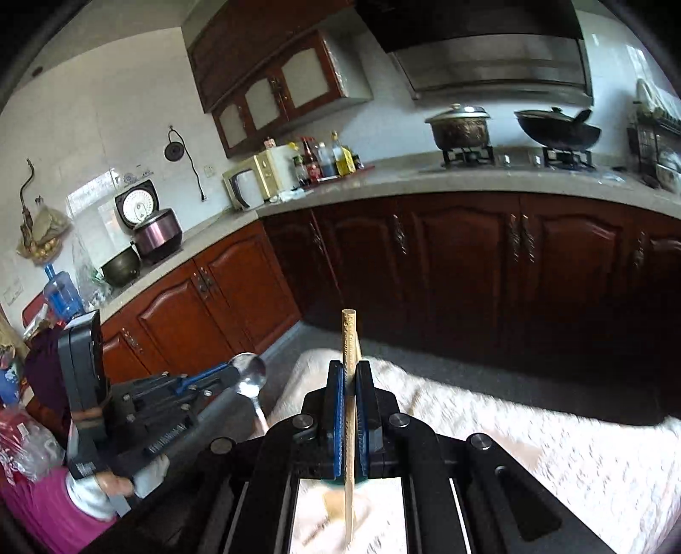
The offset in depth of the spot at <191, 171> relative to the spot at <543, 262> is 767 millimetres.
Looking through the camera, the spot at <550, 355> is about 755 millimetres away.
The estimated distance from the spot at <191, 171> to the spot at <156, 214> is 661 millimetres.
